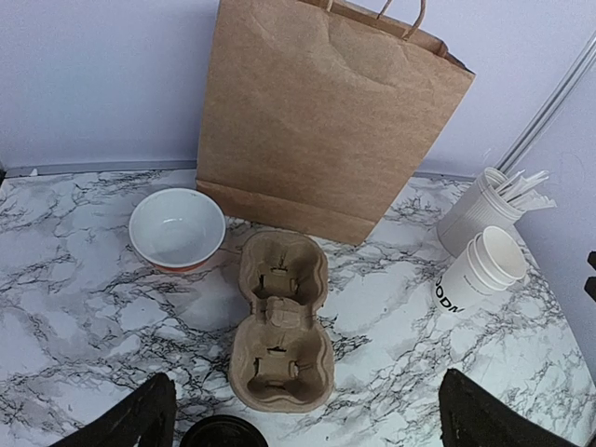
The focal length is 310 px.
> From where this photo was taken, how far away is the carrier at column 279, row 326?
12.6 in
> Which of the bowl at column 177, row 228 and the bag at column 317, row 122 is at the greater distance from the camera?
the bowl
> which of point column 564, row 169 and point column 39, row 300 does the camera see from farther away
point column 564, row 169
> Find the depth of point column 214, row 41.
9.8 in
